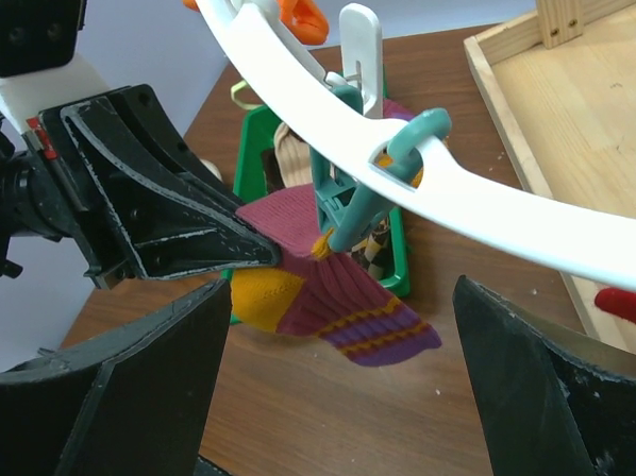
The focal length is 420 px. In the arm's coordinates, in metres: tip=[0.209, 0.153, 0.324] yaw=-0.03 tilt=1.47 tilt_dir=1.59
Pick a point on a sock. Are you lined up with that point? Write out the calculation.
Sock: at (336, 294)
Spot straight below the gripper: (495, 421)
Error right in the image ≈ -0.045 m
Error up in the image ≈ 0.041 m
Image right, in the arm's axes = (cos(yaw), sin(yaw)) = (cos(-0.03), sin(-0.03)) = (1.000, -0.030)
Image up, in the arm's axes = (-sin(yaw), cos(yaw)) = (0.030, 1.000)
Move = error right × image right + error up × image up = -0.045 × (1.000, -0.030) + 0.041 × (0.030, 1.000) = (-0.044, 0.042) m
Target = tip + move = (0.209, 0.153) + (-0.044, 0.042) = (0.165, 0.195) m
Length of the move = √((-0.044)² + 0.042²) = 0.061 m
Lined up (within 0.02 m)? 0.061 ≥ 0.02, so no
